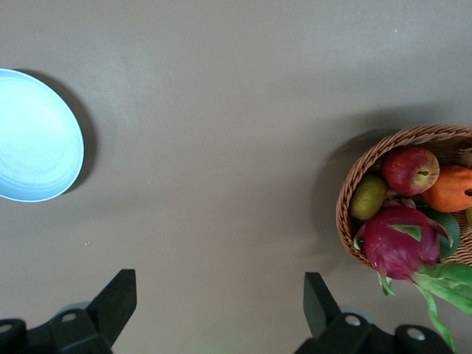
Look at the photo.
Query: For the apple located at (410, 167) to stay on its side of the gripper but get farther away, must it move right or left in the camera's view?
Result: right
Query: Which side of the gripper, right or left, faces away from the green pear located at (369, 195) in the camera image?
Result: left
